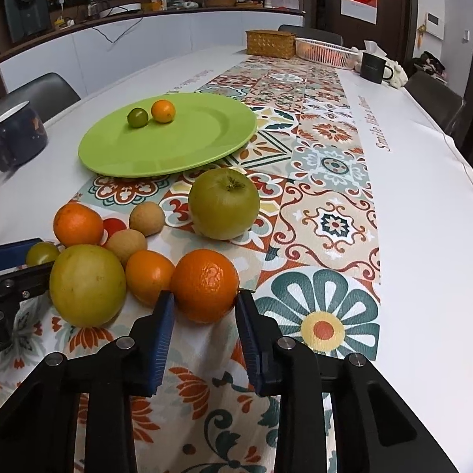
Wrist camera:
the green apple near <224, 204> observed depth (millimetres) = 147
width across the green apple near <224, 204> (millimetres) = 47
